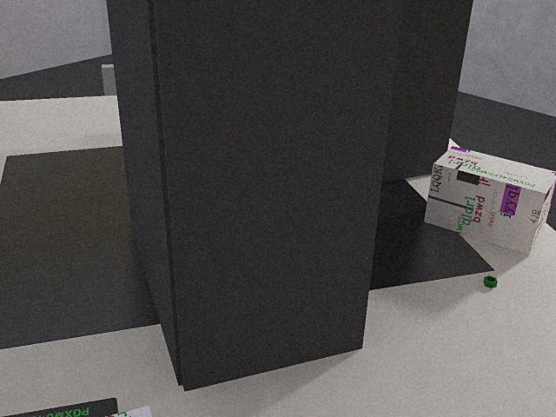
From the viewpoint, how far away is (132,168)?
2.077ft

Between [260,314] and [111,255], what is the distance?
0.26m

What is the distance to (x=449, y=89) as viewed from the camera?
835mm

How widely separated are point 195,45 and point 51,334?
33.8 cm

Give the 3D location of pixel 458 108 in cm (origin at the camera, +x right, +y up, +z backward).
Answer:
(109.1, 60.7, -374.9)

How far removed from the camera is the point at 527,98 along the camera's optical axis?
373.2 centimetres

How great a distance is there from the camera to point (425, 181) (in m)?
0.88

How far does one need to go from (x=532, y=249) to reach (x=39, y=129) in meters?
0.77

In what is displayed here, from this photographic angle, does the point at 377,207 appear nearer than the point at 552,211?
Yes

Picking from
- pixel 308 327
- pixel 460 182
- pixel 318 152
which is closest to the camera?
pixel 318 152

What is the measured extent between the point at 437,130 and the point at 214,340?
49.5cm

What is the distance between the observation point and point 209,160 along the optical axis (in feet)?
1.41

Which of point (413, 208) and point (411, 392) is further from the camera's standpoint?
point (413, 208)

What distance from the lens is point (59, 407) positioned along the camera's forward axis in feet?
1.58

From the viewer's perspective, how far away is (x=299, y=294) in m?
0.52

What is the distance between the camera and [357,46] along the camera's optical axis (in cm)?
42.7

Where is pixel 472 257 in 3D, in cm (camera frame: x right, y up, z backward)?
(22.4, -5.7, -71.4)

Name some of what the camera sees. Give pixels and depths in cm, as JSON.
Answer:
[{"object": "box", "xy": [490, 198], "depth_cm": 71.8}]
